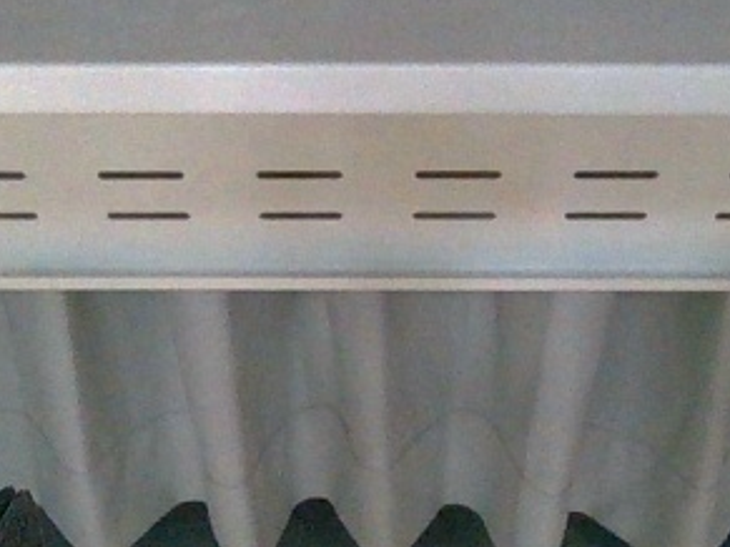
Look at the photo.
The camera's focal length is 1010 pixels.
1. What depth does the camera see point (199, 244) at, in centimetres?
58.0 centimetres
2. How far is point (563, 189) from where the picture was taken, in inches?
21.0 inches
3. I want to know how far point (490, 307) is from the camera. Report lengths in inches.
27.2 inches
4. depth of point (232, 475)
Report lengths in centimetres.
70.7 centimetres
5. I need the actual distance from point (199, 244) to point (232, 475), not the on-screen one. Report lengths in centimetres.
20.5 centimetres
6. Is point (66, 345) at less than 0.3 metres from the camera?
No
